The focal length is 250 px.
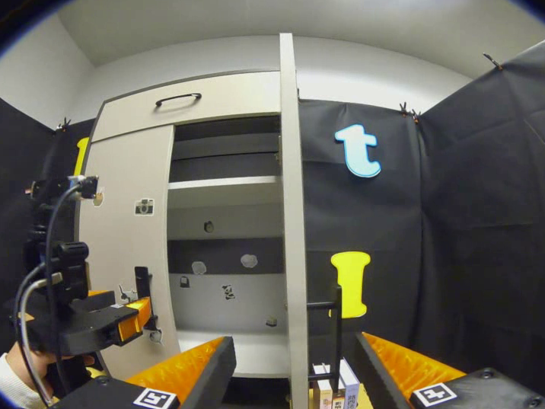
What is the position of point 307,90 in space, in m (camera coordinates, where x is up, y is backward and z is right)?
(0.663, -1.108, 0.162)

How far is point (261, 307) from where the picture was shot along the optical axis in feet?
2.134

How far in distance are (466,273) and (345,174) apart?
0.696m

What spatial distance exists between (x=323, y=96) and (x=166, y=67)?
1.000 metres

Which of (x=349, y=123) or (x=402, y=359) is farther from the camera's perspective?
(x=349, y=123)

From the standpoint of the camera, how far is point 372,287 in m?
0.810

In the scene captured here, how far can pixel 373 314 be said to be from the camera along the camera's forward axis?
2.575ft

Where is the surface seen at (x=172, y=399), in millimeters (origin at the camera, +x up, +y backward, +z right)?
(-83, -59, -42)

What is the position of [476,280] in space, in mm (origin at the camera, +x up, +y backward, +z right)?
(-318, -667, 807)

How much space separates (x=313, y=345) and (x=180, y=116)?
90.8cm

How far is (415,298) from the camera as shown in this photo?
808mm

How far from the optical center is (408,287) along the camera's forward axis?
0.818 m

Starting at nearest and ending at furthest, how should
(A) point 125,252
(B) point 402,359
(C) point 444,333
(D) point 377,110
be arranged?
(B) point 402,359, (A) point 125,252, (C) point 444,333, (D) point 377,110

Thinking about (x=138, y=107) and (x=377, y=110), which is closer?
(x=138, y=107)

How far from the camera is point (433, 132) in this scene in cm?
102.3

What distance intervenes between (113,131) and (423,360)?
0.621m

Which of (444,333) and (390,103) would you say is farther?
(390,103)

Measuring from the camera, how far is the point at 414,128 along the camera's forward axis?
1049 mm

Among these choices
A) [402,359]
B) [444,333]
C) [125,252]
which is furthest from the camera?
[444,333]

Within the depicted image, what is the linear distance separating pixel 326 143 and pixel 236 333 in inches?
33.63

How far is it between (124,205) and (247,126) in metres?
0.322

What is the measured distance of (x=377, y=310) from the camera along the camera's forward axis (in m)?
0.789

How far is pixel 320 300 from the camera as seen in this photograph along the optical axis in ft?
2.585
